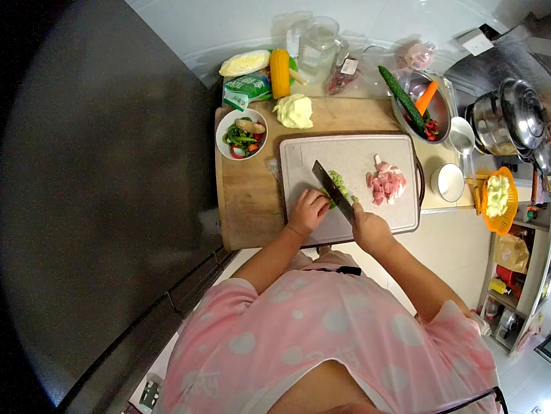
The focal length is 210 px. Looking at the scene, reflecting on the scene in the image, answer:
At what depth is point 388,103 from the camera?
1.705ft

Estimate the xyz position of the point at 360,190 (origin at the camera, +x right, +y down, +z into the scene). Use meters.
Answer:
(0.228, -0.047, 0.537)

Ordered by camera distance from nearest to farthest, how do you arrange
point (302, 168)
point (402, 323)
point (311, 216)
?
point (402, 323) < point (311, 216) < point (302, 168)

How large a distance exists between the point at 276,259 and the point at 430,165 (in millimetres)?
583

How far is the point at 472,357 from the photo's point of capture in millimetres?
130

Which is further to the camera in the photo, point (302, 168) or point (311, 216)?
point (302, 168)

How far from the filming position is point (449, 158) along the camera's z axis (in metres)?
0.55

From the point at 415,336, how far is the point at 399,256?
0.18 meters

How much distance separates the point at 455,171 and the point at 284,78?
0.62 meters

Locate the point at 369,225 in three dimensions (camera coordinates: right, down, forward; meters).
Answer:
(0.183, 0.035, 0.385)

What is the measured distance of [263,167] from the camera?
0.58 metres

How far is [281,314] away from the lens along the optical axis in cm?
24.9

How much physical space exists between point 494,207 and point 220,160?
3.318ft

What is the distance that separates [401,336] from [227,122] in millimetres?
589

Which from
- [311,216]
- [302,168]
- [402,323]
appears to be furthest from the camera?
[302,168]

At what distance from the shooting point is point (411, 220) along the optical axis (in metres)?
0.53

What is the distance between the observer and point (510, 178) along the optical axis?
0.44 metres

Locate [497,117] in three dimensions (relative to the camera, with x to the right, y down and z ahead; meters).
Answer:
(0.628, -0.284, 0.310)

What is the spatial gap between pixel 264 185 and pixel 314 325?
1.350 ft

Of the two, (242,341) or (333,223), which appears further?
(333,223)

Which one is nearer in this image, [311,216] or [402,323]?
[402,323]

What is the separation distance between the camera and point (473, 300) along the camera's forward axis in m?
1.27

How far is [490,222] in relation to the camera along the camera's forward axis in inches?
18.66
